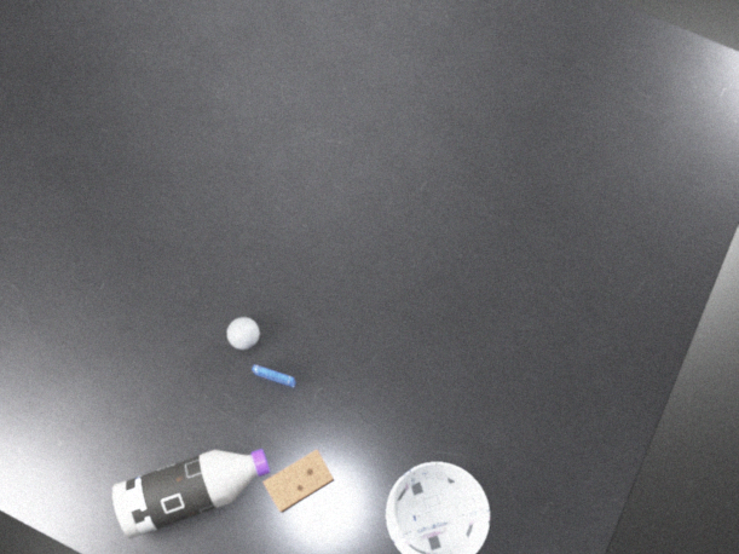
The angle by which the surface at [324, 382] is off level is 0°.
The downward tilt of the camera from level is 73°.
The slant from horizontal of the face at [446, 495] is 0°.
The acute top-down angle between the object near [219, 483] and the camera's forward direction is 66°.
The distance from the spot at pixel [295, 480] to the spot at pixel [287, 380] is 12.2 centimeters.
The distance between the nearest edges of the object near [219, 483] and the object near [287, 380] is 8.6 centimeters.
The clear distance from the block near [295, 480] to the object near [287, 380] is 8.7 centimeters.
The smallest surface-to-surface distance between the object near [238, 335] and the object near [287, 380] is 2.6 centimeters.
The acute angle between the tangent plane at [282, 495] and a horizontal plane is 0°.
